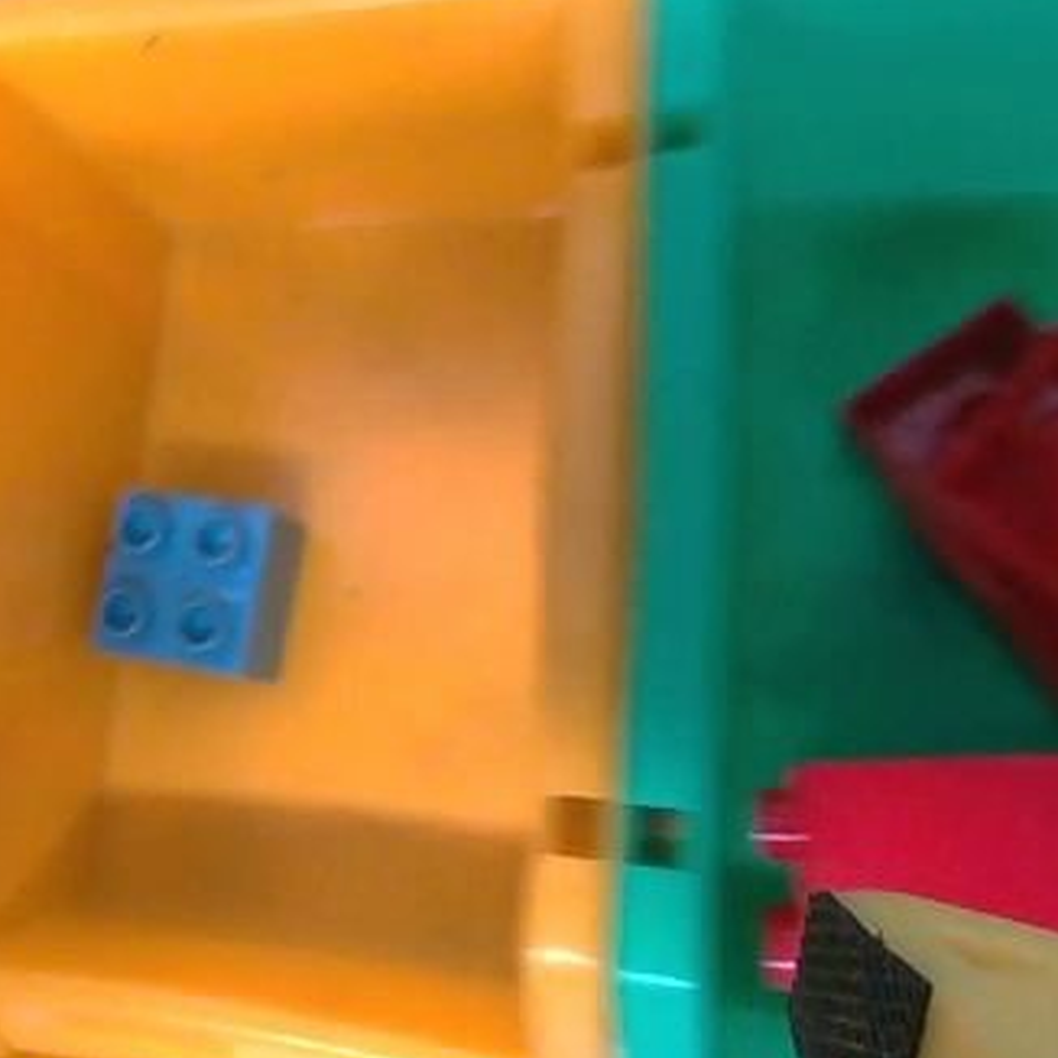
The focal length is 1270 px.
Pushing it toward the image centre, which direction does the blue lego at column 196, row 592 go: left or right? right
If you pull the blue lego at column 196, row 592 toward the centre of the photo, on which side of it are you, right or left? right
